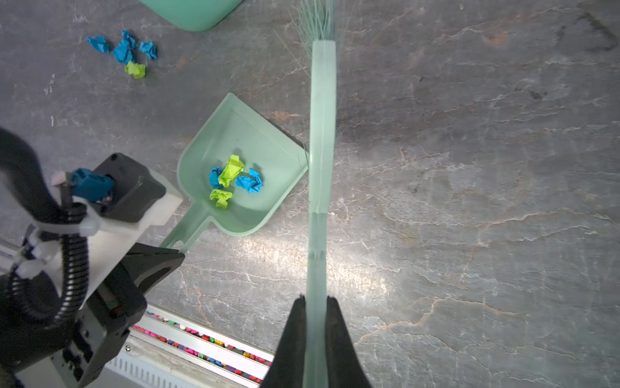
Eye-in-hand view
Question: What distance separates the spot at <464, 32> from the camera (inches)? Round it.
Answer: approximately 9 inches

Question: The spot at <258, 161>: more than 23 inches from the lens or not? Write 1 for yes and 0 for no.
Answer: 0

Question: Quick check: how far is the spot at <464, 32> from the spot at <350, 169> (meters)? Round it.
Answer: approximately 0.18 meters

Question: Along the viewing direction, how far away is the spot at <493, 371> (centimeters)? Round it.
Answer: approximately 24 centimeters

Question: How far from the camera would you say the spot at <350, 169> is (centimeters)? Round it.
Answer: approximately 26 centimeters

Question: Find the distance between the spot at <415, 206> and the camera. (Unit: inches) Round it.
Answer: approximately 10 inches

